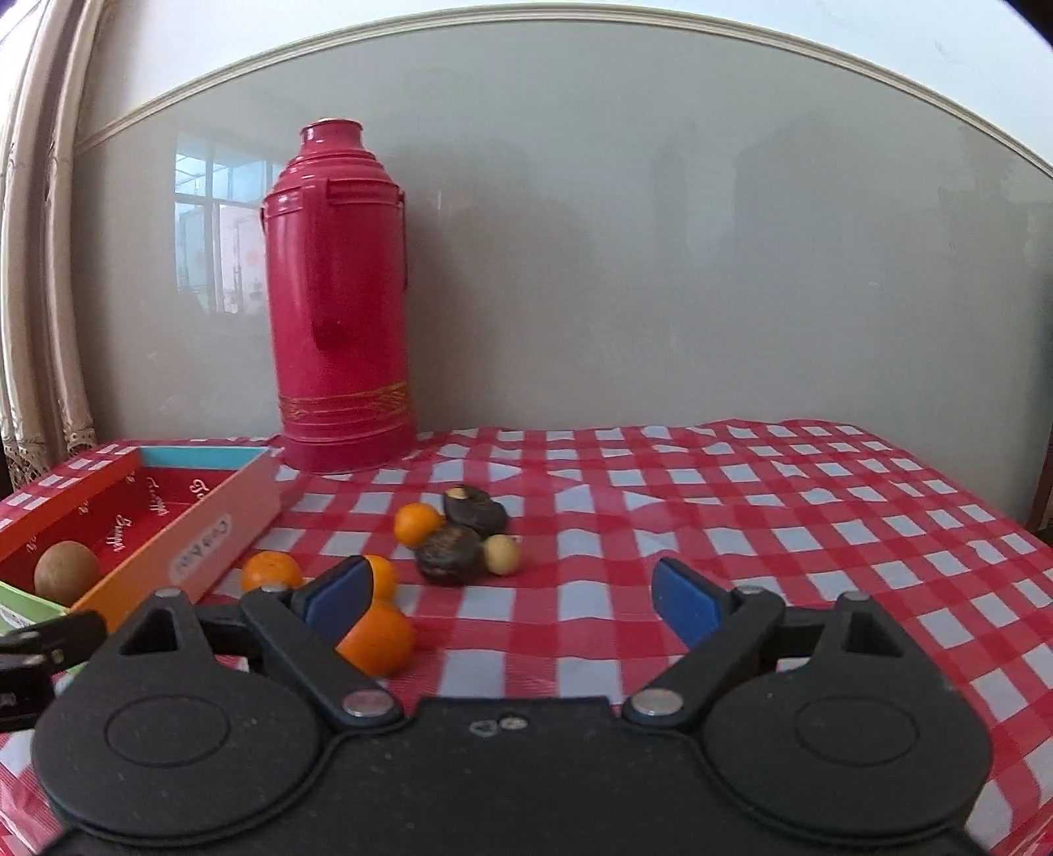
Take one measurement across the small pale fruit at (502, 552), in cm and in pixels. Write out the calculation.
Actual size ≈ 2.4 cm
Opposite edges: (502, 535), (502, 575)
Size in pixels = 575 - 535 = 40 px
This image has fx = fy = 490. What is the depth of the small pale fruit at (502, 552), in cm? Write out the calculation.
Distance = focal length * actual size / size in pixels = 490 * 2.4 / 40 = 29.4 cm
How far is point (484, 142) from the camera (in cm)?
48.8
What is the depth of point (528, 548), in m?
0.318
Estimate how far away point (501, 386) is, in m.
0.575
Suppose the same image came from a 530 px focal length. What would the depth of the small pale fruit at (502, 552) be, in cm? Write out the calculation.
Distance = focal length * actual size / size in pixels = 530 * 2.4 / 40 = 31.8 cm
